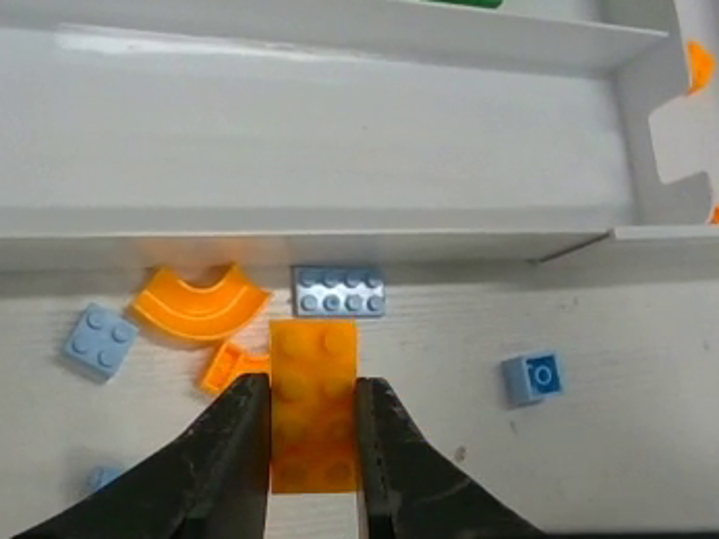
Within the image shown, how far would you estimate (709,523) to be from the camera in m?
0.316

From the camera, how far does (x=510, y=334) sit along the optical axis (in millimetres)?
297

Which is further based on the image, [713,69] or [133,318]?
[713,69]

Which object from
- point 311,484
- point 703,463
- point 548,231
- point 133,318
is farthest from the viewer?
point 703,463

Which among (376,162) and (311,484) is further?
(376,162)

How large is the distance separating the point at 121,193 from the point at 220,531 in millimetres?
181

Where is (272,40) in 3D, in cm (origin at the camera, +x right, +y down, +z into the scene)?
(-3.0, -7.8, 27.9)

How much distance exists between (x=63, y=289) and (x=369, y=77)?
130 mm

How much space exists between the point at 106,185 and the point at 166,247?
34 mm

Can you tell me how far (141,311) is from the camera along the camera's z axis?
23.7cm

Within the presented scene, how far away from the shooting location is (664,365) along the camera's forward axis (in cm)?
32.4

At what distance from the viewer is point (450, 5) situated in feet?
0.909

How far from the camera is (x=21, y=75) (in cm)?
24.4

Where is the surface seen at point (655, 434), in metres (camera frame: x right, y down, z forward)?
(0.116, 0.065, 0.315)

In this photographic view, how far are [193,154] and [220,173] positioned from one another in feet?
0.034

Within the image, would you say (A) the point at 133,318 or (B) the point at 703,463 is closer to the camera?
(A) the point at 133,318

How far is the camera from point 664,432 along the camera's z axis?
1.038 ft

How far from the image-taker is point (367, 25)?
28.0cm

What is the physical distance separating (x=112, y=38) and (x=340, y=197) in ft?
0.292

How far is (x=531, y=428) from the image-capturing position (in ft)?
0.958

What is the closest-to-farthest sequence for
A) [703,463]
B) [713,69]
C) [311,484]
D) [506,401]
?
[311,484] < [506,401] < [703,463] < [713,69]

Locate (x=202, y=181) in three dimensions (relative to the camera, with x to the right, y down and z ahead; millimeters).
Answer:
(-50, -28, 260)

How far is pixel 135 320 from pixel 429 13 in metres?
0.141
